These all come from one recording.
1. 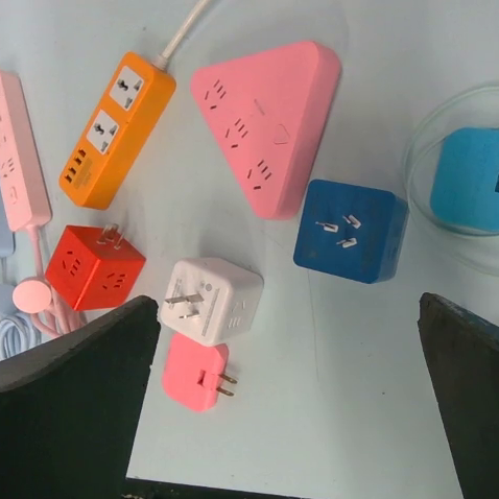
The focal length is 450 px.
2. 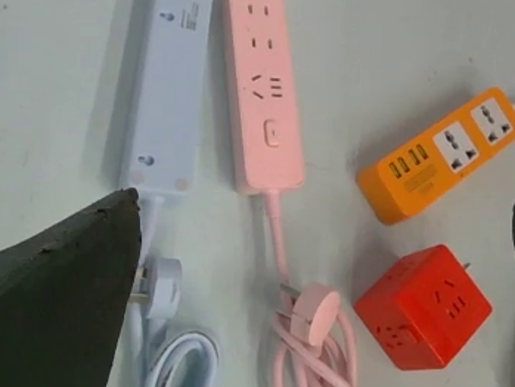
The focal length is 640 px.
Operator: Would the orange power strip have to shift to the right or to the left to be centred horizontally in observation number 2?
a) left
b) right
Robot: a
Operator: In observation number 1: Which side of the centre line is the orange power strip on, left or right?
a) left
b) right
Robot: a
